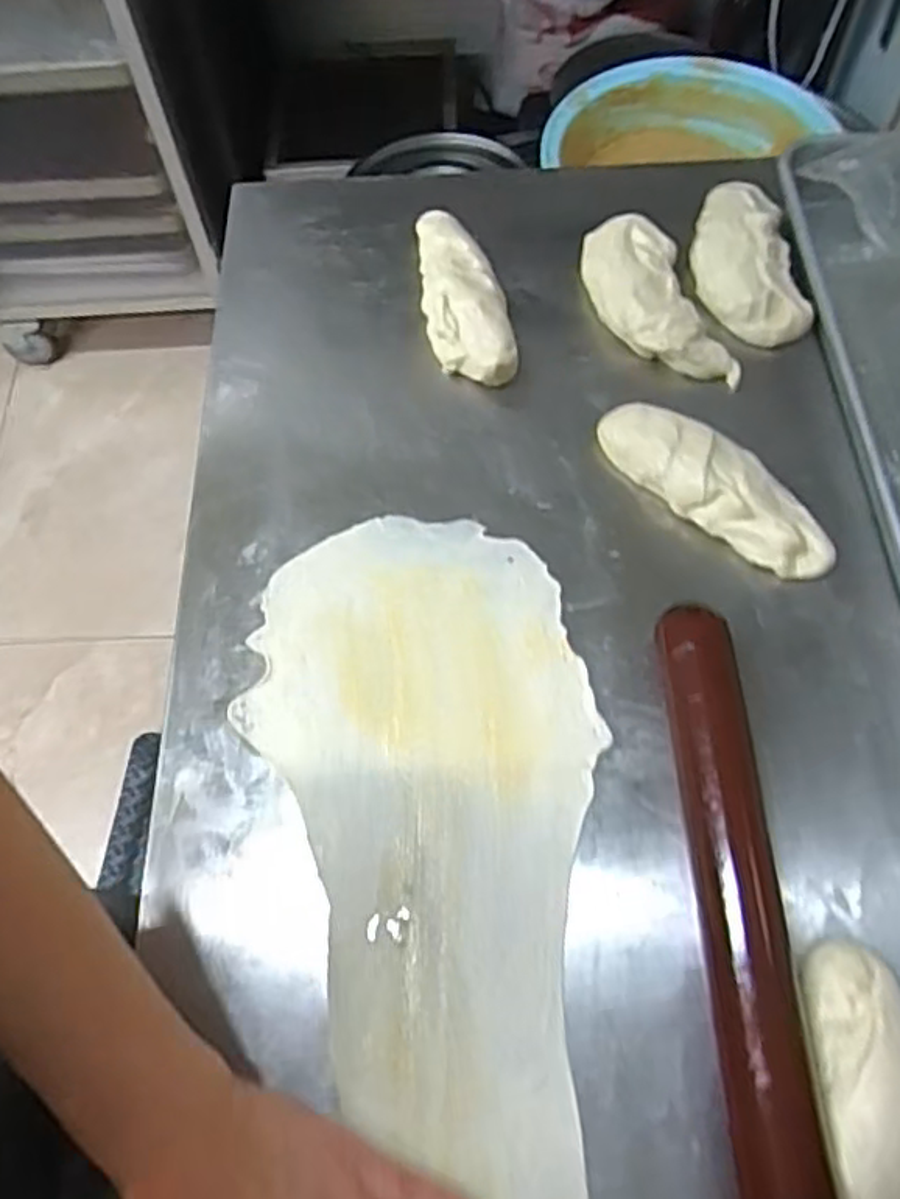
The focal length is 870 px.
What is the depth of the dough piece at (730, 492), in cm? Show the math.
Endpoints: (605, 414), (836, 562)
Real span ≈ 16.5 cm
Span in the image = √((836 - 605)² + (562 - 414)²) = 274 px
Depth = focal length × real span / span in the image = 870 × 16.5 / 274 = 52.4 cm
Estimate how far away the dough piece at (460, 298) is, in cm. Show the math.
Endpoints: (440, 209), (481, 385)
Real span ≈ 12.6 cm
Span in the image = √((481 - 440)² + (385 - 209)²) = 181 px
Depth = focal length × real span / span in the image = 870 × 12.6 / 181 = 60.6 cm
